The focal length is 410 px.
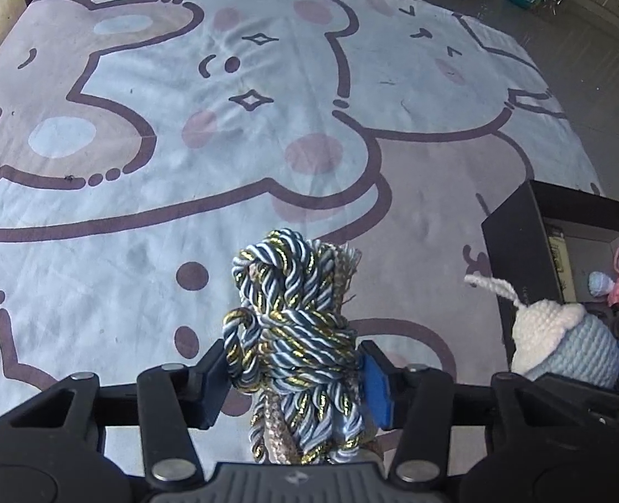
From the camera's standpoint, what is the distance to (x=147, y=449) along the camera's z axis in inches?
2.53

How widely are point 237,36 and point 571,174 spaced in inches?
15.62

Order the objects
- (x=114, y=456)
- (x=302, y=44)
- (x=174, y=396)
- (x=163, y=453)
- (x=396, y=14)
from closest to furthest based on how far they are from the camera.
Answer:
(x=163, y=453) < (x=174, y=396) < (x=114, y=456) < (x=302, y=44) < (x=396, y=14)

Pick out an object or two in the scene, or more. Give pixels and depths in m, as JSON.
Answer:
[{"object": "black box", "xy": [513, 226], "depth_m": 0.284}, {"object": "bear-print mat", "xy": [131, 160], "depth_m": 0.284}]

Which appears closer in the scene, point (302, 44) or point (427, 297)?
point (427, 297)

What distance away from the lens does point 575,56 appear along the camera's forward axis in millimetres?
995

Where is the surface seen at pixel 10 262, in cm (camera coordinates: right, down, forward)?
(-20.7, 0.8, 23.2)

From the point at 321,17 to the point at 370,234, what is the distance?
0.287 meters

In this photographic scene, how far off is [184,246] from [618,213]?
38.3 cm

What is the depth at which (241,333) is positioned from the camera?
13.0 centimetres

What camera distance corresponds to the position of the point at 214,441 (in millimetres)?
214

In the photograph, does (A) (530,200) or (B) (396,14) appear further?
(B) (396,14)

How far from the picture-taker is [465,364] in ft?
0.881

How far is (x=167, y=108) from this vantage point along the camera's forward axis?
313 mm

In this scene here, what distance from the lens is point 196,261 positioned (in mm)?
261

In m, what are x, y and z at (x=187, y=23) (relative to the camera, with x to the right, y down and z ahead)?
(-0.125, -0.239, 0.373)

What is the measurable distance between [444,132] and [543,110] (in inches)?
7.93

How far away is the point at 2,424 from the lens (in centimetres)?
6.0
